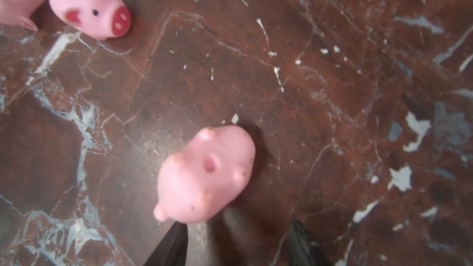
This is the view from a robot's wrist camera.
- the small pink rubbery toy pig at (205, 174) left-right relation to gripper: Left.
